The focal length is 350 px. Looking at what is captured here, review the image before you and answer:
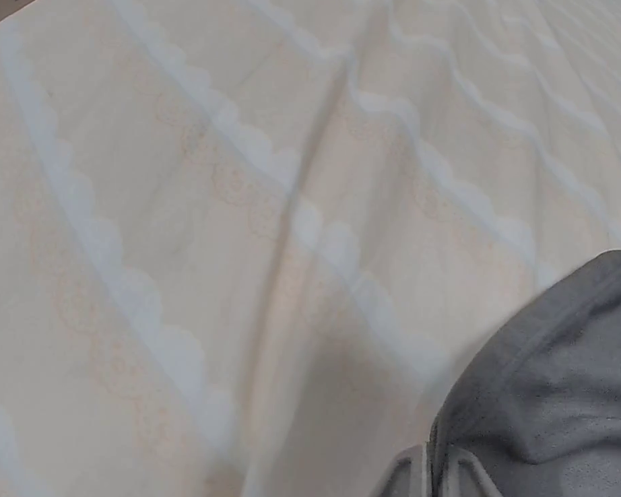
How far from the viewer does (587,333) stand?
123 mm

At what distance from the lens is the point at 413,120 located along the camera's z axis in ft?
0.562

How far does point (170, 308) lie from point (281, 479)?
68 mm

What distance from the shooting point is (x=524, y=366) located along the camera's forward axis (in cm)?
11.0

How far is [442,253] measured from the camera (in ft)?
0.457

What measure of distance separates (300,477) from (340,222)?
9.2cm

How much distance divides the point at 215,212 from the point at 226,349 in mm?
53

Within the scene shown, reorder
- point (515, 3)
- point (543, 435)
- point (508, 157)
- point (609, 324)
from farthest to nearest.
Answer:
point (515, 3), point (508, 157), point (609, 324), point (543, 435)

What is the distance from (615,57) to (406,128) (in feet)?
1.135

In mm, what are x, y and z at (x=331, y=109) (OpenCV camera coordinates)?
(7, -68, 169)

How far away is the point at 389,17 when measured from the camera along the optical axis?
216 millimetres

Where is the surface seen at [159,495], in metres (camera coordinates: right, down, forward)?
(-0.054, 0.076, 0.099)

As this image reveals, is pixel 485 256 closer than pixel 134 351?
No

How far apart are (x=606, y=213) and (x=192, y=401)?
0.231 m

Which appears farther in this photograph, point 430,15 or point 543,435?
point 430,15

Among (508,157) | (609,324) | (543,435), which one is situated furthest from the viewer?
(508,157)

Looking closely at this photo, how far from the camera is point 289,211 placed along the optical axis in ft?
0.465

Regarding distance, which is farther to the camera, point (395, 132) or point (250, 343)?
point (395, 132)

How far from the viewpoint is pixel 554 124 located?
0.619ft

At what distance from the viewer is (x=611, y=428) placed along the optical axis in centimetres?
9.7

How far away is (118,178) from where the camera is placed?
14.8 cm

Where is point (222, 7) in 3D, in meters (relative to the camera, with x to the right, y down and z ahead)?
(-0.065, -0.151, 0.207)

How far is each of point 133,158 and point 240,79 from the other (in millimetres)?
67
